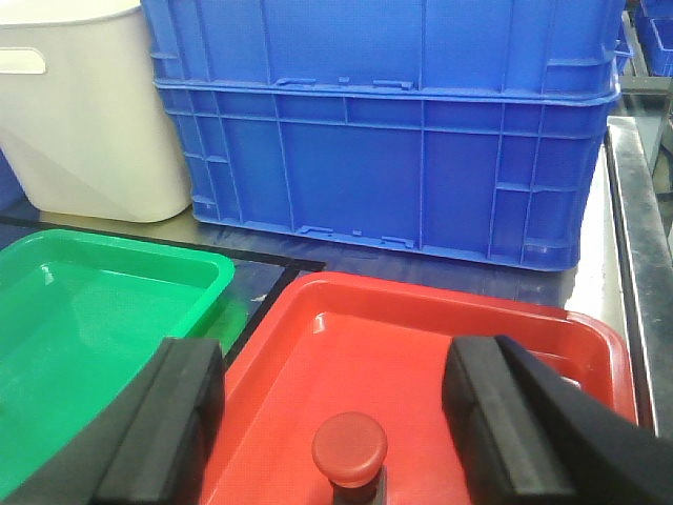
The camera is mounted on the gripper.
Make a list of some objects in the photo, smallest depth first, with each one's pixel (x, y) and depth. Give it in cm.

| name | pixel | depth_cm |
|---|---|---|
| bottle with red cap | [349, 448] | 26.1 |
| blue plastic crate | [565, 48] | 37.9 |
| red plastic bin | [332, 343] | 42.7 |
| blue plastic crate | [506, 182] | 44.7 |
| green plastic bin | [81, 315] | 48.9 |
| white plastic container | [85, 129] | 54.6 |

